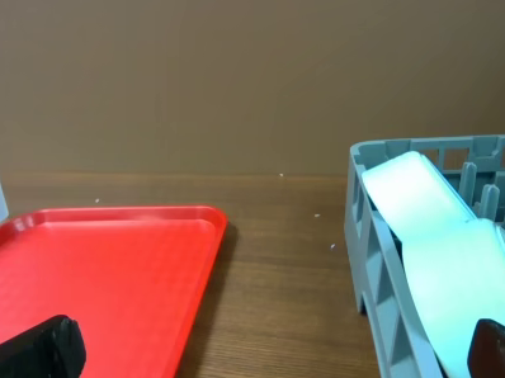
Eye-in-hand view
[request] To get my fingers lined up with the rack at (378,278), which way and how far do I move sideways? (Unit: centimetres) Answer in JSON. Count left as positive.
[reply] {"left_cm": -7.0}
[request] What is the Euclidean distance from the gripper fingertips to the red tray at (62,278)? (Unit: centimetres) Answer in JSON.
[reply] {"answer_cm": 41.4}
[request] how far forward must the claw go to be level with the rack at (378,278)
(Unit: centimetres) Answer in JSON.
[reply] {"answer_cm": 15.4}
